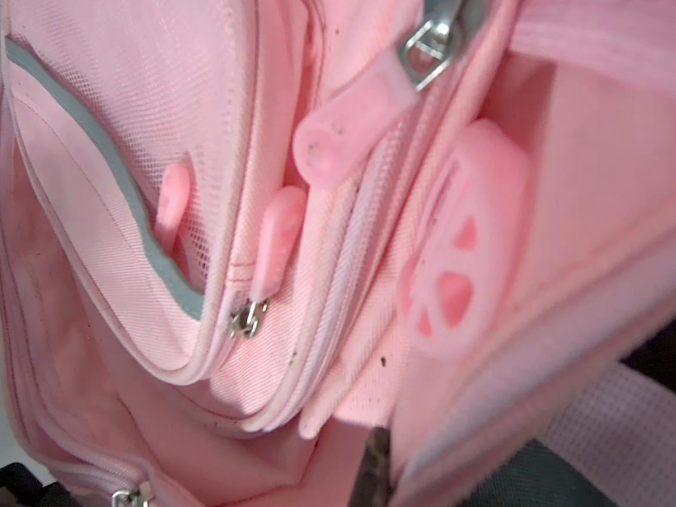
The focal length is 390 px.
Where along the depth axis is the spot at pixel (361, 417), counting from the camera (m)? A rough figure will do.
0.12 meters
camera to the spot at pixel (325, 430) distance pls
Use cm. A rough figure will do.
14 centimeters
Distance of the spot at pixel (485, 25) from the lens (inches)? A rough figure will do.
2 inches
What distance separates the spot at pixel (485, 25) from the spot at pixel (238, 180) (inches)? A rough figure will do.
3 inches
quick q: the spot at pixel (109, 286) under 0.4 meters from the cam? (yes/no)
yes
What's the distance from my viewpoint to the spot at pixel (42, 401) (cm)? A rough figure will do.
19 centimeters
